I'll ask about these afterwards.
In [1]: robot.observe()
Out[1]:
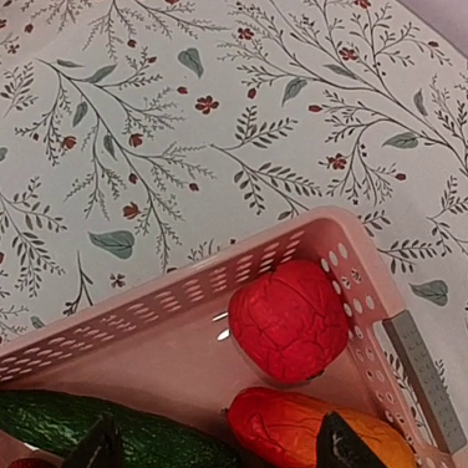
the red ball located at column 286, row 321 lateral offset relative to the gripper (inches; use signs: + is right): +1.4
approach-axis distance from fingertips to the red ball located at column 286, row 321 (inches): 4.0
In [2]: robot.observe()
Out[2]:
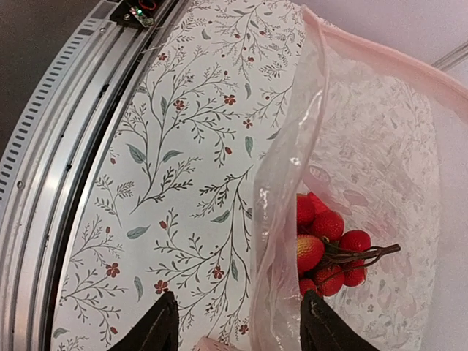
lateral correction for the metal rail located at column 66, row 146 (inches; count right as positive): -8.8
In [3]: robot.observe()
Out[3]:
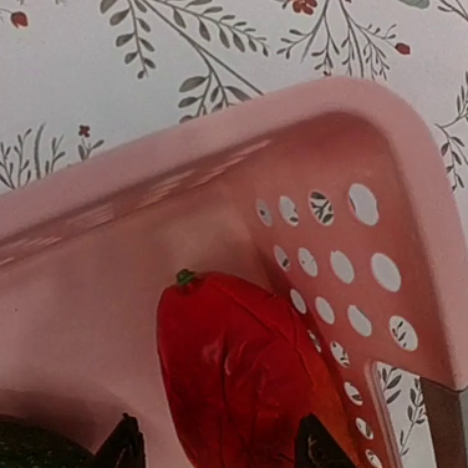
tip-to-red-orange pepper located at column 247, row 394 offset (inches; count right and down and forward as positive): [+0.3, -0.2, +0.4]
